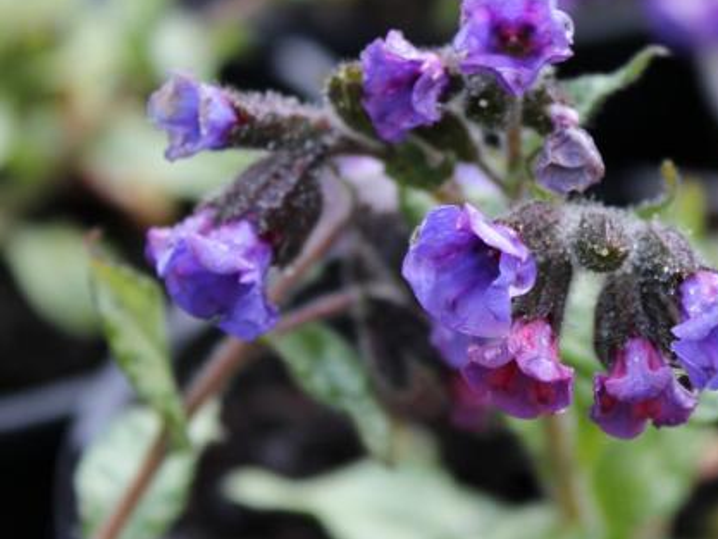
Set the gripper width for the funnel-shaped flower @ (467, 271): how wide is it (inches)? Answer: Roughly 0.6 inches.
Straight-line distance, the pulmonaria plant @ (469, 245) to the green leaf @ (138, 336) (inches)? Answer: About 2.7 inches, straight-line.
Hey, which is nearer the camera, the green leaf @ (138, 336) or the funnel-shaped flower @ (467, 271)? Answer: Looks like the funnel-shaped flower.
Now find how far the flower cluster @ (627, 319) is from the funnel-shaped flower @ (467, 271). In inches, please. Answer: About 0.9 inches.
